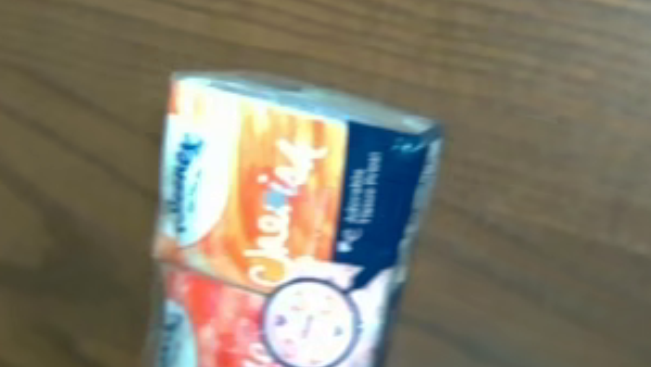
Comparing the blue-and-orange tissue pack located at column 274, row 359 and pixel column 541, row 248, the smaller distance from the camera belongs to the blue-and-orange tissue pack located at column 274, row 359.
The distance from the camera to pixel column 343, row 27 exceeds that to pixel column 207, row 224 by 4 cm.
The camera is separated from pixel column 166, row 328 by 20 cm.
The actual distance between pixel column 471, row 268 and the blue-and-orange tissue pack located at column 274, row 359 is close to 8 cm.
Pixel column 471, row 268 appears at a camera distance of 23 cm.
The estimated distance from pixel column 343, row 27 to pixel column 600, row 252 is 11 cm.
From pixel column 166, row 328 to pixel column 604, row 296 it is 14 cm.
